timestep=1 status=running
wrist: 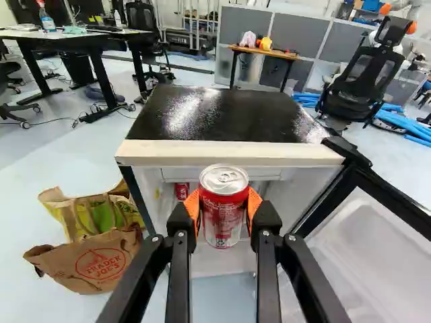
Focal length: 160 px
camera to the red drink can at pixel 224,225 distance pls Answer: About 17.6 centimetres.
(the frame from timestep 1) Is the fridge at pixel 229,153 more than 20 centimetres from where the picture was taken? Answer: Yep.
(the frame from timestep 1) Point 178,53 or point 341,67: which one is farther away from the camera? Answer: Point 178,53.
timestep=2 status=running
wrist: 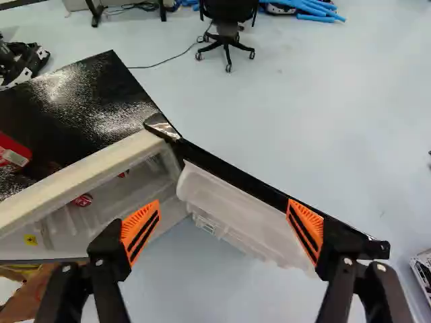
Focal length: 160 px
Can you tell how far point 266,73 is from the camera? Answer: About 178.2 centimetres.
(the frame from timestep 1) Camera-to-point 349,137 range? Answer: About 216.6 centimetres.
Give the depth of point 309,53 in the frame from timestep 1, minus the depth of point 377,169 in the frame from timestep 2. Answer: 128.7 centimetres.
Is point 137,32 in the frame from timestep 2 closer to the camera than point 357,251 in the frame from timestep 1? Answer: Nope.
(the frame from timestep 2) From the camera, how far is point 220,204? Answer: About 42.8 centimetres.
